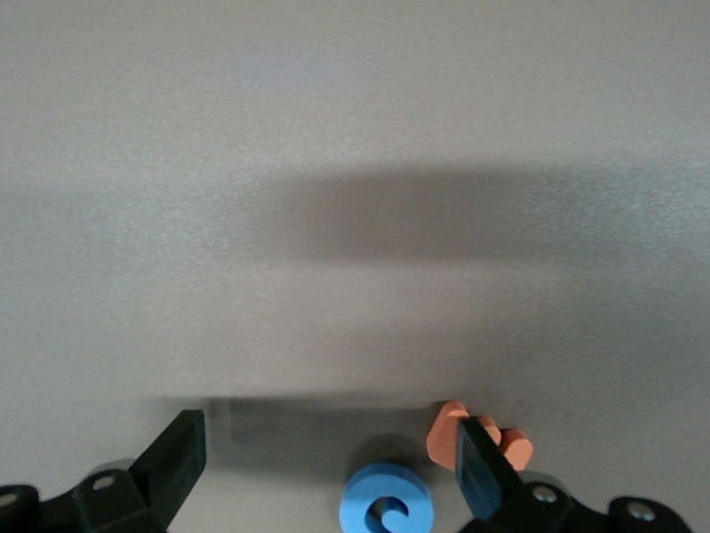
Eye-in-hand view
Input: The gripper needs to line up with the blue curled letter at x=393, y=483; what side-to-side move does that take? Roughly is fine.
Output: Probably 1 inch to the right.
